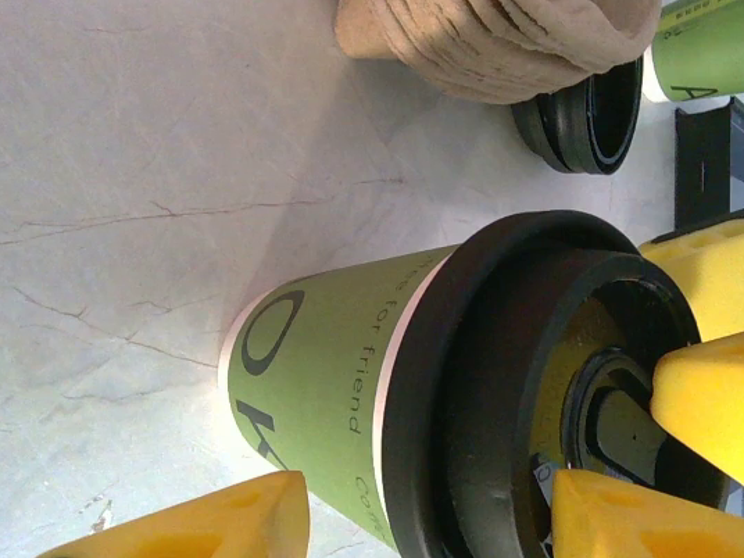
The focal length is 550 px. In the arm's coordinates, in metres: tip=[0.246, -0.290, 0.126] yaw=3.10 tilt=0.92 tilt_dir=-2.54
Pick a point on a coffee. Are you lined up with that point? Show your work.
Coffee: pixel (333, 375)
Where the gripper would land, going straight down: (427, 499)
Error right in the image ≈ 0.003 m
Error up in the image ≈ 0.019 m
Image right, in the arm's axes = (cos(yaw), sin(yaw)) = (cos(3.10), sin(3.10)) = (-0.999, 0.042)
Image up, in the arm's axes = (-sin(yaw), cos(yaw)) = (-0.042, -0.999)
Move = error right × image right + error up × image up = 0.003 × (-0.999, 0.042) + 0.019 × (-0.042, -0.999) = (-0.004, -0.019) m
Goal = tip + move = (0.246, -0.290) + (-0.004, -0.019) = (0.242, -0.309) m
Length of the move = √((-0.004)² + (-0.019)²) = 0.019 m
Lined up (within 0.02 m)? 0.019 < 0.02, so yes
